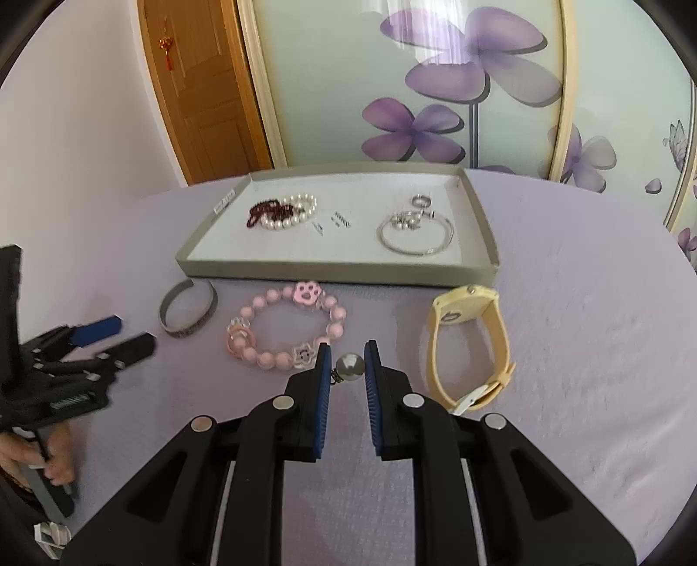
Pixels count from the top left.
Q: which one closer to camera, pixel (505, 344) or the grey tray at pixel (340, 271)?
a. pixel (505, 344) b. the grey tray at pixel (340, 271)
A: a.
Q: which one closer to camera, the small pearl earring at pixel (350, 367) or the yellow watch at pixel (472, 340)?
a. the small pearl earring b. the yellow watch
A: a.
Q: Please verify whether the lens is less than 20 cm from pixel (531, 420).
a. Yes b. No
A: a.
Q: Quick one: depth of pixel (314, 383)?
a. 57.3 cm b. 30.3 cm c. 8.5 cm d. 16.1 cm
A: c.
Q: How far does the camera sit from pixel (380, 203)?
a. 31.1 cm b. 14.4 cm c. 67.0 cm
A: a.
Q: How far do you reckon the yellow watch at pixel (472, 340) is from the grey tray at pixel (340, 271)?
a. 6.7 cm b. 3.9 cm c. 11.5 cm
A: c.
